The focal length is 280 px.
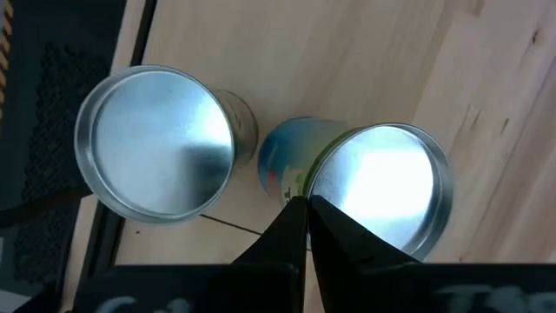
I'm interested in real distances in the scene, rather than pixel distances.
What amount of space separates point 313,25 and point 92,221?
27.4 cm

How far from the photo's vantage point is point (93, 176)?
12.7cm

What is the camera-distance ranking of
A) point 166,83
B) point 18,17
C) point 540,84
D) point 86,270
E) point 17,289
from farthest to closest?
1. point 17,289
2. point 18,17
3. point 86,270
4. point 540,84
5. point 166,83

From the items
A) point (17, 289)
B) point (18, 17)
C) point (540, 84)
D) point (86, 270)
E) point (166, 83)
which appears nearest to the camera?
point (166, 83)

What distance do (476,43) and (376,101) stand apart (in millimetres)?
98

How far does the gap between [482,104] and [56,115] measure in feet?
2.162

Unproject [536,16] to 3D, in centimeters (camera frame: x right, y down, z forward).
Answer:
(21.8, -12.2, 23.9)

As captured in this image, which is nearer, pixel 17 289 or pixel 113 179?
pixel 113 179

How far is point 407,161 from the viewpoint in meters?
0.127

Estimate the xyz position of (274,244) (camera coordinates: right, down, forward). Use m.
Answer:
(-0.001, 0.020, 0.067)

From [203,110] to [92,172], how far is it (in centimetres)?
5.9

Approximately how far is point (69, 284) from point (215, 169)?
271 mm

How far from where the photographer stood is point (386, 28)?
0.798 ft

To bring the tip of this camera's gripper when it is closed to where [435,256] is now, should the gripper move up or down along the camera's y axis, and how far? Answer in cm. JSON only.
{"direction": "down", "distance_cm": 7.5}

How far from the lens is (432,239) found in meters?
0.135

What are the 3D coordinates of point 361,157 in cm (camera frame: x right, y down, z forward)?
(3.5, -0.1, 12.3)

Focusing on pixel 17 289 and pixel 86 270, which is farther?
pixel 17 289

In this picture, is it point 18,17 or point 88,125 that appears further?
point 18,17

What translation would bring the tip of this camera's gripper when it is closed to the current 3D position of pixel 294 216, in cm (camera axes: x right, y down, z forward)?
(-0.6, -0.2, -2.5)

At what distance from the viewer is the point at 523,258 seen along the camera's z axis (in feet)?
0.880

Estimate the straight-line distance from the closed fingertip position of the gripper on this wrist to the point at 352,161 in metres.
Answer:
0.031

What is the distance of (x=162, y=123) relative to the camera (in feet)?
0.407

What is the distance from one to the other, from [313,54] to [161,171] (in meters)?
0.176

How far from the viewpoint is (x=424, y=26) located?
24.3cm

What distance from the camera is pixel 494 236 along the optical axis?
266 mm

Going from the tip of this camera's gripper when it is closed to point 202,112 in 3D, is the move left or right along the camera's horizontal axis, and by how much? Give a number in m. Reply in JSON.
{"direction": "left", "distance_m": 0.044}

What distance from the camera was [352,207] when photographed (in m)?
0.126
